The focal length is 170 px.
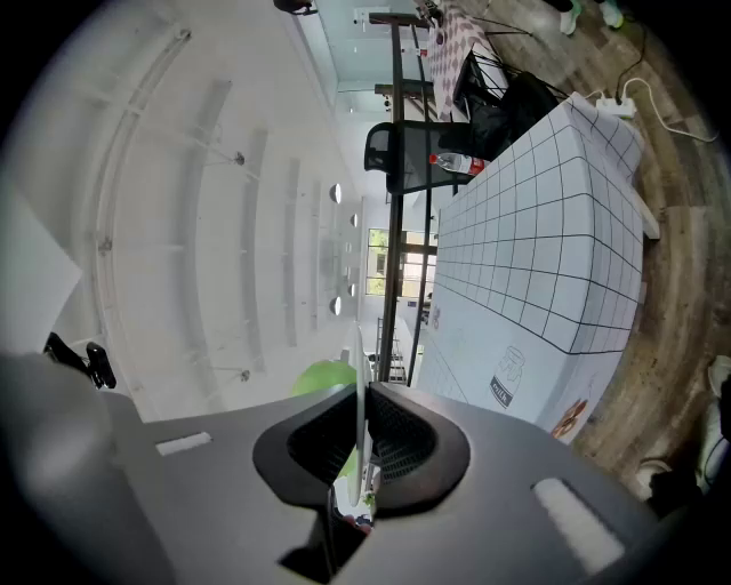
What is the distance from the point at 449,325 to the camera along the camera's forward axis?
26.99 inches

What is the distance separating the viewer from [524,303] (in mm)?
289

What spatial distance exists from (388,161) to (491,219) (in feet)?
2.117

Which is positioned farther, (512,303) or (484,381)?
(484,381)

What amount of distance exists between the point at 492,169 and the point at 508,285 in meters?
0.340

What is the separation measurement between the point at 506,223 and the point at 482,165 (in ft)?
0.945

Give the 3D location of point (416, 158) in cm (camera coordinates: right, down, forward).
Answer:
(25.3, -70.7, 73.9)

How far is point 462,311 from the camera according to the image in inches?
23.04

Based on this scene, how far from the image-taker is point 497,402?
315 mm

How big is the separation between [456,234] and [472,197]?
174 millimetres

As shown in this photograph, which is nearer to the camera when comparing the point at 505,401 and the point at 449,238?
the point at 505,401

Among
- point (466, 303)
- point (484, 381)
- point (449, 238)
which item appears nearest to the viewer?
point (484, 381)

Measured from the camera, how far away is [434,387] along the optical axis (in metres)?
0.749

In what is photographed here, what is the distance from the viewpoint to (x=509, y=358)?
1.024ft

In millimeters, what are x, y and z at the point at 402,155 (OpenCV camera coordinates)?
(187, -737, 762)

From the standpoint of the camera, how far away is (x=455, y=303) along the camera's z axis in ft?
2.118

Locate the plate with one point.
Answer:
[360,394]

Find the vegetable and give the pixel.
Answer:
(322,378)

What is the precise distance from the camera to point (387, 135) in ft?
2.426
